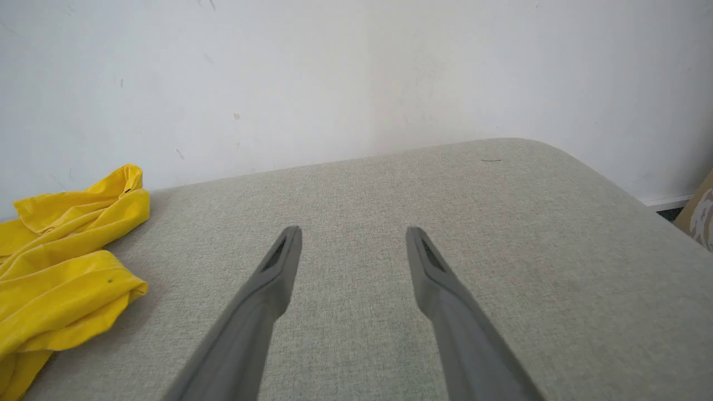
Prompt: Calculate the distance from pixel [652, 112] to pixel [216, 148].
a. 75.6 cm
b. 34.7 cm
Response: a

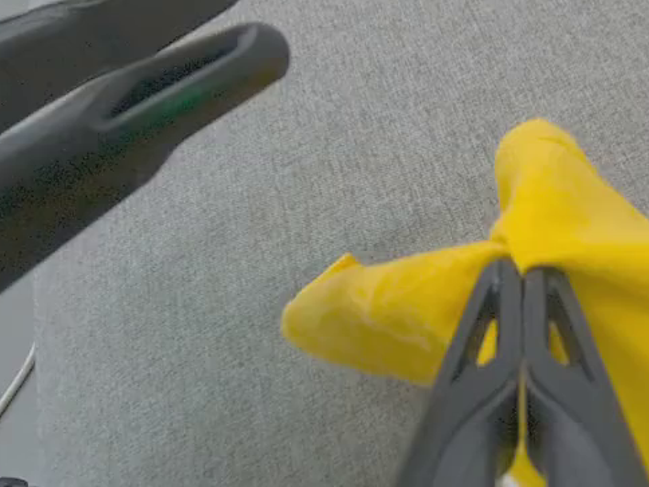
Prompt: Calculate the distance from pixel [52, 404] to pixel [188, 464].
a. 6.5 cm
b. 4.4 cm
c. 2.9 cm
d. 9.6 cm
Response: a

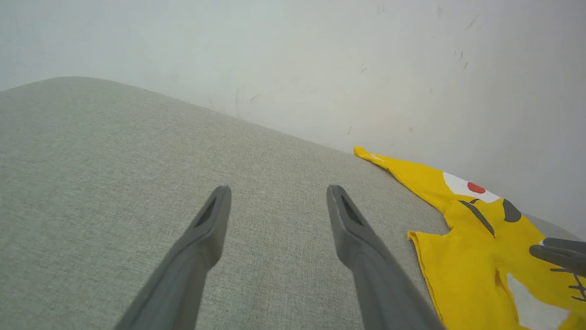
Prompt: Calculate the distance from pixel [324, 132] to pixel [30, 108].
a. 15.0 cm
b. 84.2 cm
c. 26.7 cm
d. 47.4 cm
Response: d

